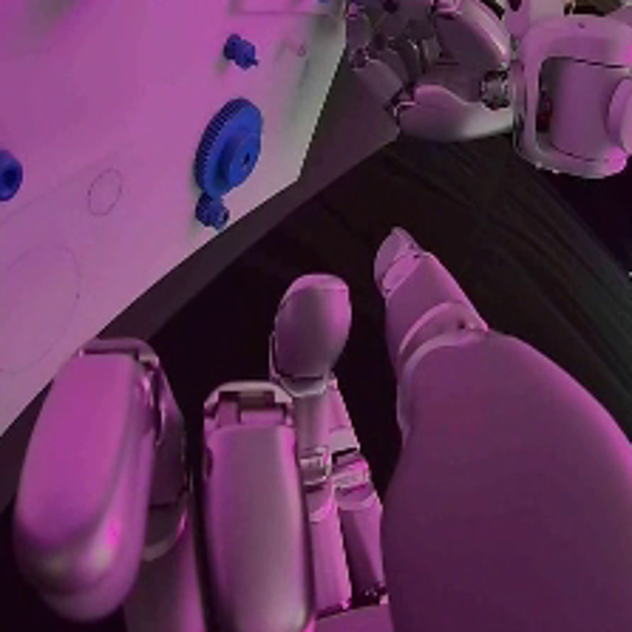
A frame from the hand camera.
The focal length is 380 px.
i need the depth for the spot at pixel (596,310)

about 5.1 feet

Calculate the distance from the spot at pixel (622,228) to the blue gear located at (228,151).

about 9.2 feet

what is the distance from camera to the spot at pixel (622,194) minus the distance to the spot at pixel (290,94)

about 5.5 feet

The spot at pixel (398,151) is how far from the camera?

about 5.0 feet

